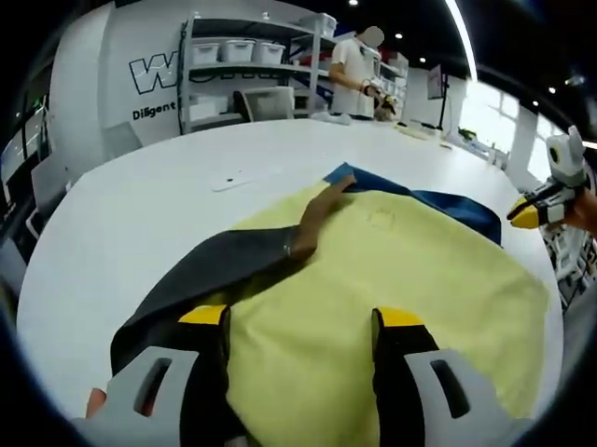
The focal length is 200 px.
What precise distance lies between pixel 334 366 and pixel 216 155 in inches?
17.02

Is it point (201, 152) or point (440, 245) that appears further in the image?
point (201, 152)

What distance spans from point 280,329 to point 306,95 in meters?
2.978

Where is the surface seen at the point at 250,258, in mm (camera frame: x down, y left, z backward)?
(25, 38, -138)

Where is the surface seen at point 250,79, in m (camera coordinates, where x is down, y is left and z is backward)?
(-1.883, 0.685, -2.032)

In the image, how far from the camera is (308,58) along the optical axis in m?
2.195

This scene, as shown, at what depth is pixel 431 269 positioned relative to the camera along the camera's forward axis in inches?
5.94

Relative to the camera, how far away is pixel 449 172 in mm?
448

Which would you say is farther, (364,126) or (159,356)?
(364,126)

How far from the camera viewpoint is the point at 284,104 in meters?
1.161

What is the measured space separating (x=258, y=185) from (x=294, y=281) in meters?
0.171

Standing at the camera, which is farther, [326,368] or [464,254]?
[464,254]

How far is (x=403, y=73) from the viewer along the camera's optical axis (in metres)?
3.203

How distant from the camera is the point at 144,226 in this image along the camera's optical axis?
182 millimetres

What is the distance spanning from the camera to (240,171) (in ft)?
1.018

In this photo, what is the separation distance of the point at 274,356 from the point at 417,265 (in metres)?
0.140

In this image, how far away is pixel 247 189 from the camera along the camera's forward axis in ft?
0.856

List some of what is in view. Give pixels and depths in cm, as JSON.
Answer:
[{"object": "person", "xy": [352, 74], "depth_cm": 109.9}, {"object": "dark sleeve", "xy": [215, 270], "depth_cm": 12.6}, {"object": "brown collar strip", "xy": [317, 219], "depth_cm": 18.7}, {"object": "white table", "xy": [140, 215], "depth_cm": 19.9}]
